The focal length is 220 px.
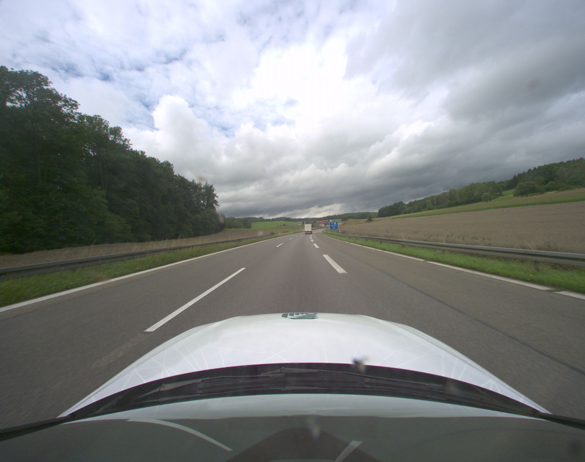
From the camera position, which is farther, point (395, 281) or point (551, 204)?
point (551, 204)

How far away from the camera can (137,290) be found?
19.0 ft

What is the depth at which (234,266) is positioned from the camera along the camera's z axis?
9.53 metres

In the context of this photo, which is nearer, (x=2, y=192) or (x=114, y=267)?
(x=114, y=267)

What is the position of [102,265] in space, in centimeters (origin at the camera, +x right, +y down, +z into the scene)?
(-718, 131, 809)

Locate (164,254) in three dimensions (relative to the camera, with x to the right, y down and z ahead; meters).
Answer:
(-6.56, 1.20, 10.85)

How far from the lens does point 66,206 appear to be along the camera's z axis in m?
42.8

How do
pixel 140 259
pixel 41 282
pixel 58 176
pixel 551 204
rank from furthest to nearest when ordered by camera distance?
pixel 551 204 → pixel 58 176 → pixel 140 259 → pixel 41 282

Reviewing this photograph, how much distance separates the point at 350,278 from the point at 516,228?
110ft

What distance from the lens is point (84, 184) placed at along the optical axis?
147 feet

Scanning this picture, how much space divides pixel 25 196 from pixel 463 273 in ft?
199

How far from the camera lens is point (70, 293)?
18.7 ft

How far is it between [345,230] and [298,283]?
66.6m

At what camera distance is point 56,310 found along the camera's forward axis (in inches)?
173

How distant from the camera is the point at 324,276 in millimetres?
7226

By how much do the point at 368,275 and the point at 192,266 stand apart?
24.3 ft

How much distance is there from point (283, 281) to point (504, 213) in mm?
83249

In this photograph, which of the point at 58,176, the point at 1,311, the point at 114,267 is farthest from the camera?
the point at 58,176

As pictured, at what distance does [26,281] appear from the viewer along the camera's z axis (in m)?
5.63

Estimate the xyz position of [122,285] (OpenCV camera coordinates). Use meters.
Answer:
(-5.20, 1.65, 6.53)

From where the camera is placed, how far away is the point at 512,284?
573cm

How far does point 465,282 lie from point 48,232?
59.3 m

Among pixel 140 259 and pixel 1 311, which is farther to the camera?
pixel 140 259
